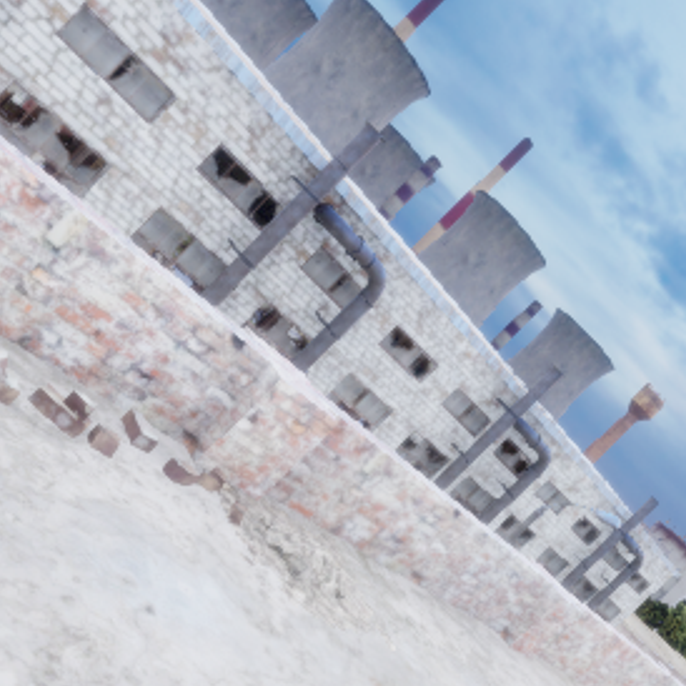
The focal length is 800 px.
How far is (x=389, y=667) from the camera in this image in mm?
4957

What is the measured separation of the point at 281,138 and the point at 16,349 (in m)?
21.8

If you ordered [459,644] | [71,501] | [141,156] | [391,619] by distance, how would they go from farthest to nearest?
[141,156] > [459,644] > [391,619] > [71,501]

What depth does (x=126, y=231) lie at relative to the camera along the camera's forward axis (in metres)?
25.5

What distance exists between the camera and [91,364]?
5.05 m

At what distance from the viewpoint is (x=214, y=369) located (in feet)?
17.6

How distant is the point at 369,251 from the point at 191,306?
73.5 ft

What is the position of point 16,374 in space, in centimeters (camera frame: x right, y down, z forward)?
(-163, 21, 451)

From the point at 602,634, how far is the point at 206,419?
6.27 metres

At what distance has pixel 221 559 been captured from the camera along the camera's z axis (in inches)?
175

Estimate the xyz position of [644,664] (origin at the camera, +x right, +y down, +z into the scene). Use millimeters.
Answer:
(4193, 4478, 10109)

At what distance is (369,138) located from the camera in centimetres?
2545

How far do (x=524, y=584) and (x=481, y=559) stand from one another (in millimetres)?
866

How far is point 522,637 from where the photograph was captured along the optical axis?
8.05 meters

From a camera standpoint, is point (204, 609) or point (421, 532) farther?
point (421, 532)

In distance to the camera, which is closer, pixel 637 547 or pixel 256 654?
pixel 256 654

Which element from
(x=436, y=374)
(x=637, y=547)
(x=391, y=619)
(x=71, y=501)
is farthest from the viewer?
(x=637, y=547)

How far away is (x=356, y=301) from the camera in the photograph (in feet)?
92.3

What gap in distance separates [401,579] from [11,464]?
4.11 m

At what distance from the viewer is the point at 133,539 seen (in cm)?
390

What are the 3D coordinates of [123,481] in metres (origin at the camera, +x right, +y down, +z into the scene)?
(-1.11, 0.76, 4.37)

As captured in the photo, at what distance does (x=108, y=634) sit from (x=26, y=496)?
75cm

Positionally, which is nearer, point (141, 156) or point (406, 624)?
point (406, 624)
